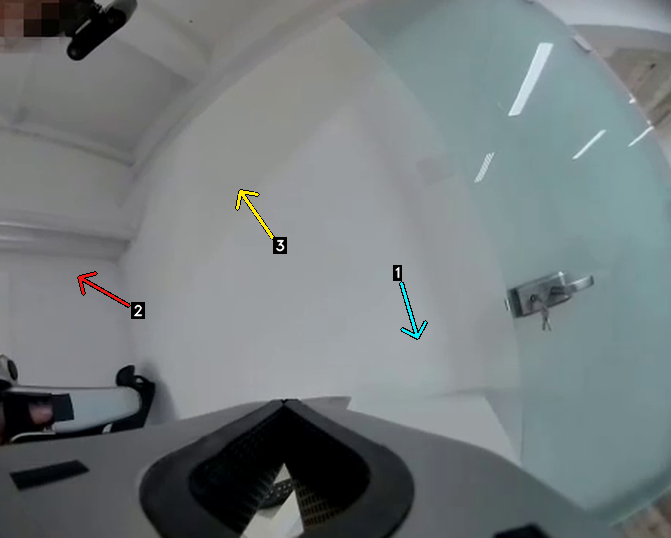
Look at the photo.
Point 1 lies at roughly sixty-seven centimetres from the camera.
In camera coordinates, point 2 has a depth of one hundred four centimetres.
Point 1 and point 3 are ninety-three centimetres apart.
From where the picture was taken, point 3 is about ninety-five centimetres away.
